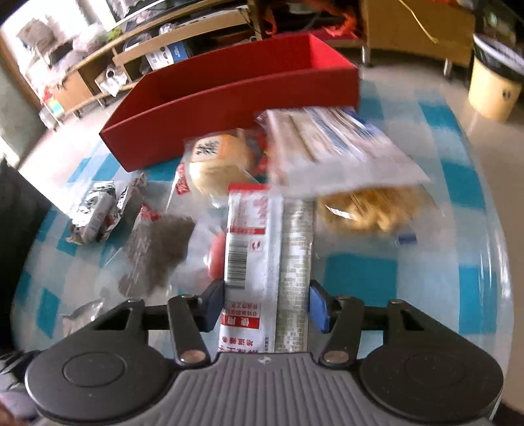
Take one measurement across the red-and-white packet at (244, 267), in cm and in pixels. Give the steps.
True size ≈ 2.8 cm
Opposite edges: (225, 266), (278, 270)
Size in the image = √((278 − 225)² + (270 − 266)²) = 53 px
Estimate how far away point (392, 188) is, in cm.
15.6
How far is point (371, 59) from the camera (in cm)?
81.9
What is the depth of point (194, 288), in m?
0.176
